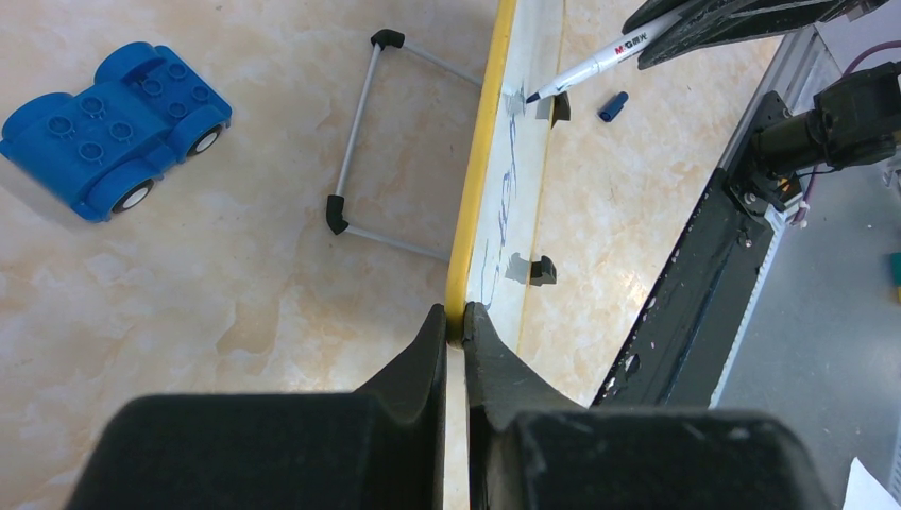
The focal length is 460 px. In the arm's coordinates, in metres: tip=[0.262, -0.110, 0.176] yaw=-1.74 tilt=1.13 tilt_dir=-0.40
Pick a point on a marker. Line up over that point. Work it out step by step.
Marker: pixel (640, 37)
Spot straight below the gripper: (345, 333)
Gap right in the picture ≈ 0.087 m
Gap up in the picture ≈ 0.127 m
Picture right, in the arm's axes = (cos(yaw), sin(yaw)) = (cos(-1.74), sin(-1.74)) = (-0.168, -0.986)
Picture up, in the arm's axes = (-sin(yaw), cos(yaw)) = (0.986, -0.168)
Move = gap right · picture right + gap up · picture up = 0.087 · (-0.168, -0.986) + 0.127 · (0.986, -0.168) = (0.111, -0.107) m
Goal = tip + move = (0.262, -0.110) + (0.111, -0.107) = (0.373, -0.217) m
Length of the move = √(0.111² + (-0.107)²) = 0.154 m
Lined up already (within 0.02 m)? 0.154 ≥ 0.02, so no
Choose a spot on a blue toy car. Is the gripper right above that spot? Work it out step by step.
Blue toy car: pixel (95, 142)
Spot straight below the gripper: (345, 333)
Gap right in the picture ≈ -0.133 m
Gap up in the picture ≈ 0.082 m
Picture right, in the arm's axes = (cos(yaw), sin(yaw)) = (cos(-1.74), sin(-1.74)) = (-0.168, -0.986)
Picture up, in the arm's axes = (-sin(yaw), cos(yaw)) = (0.986, -0.168)
Move = gap right · picture right + gap up · picture up = -0.133 · (-0.168, -0.986) + 0.082 · (0.986, -0.168) = (0.103, 0.117) m
Goal = tip + move = (0.262, -0.110) + (0.103, 0.117) = (0.365, 0.007) m
Length of the move = √(0.103² + 0.117²) = 0.156 m
Lined up (within 0.02 m)? 0.156 ≥ 0.02, so no
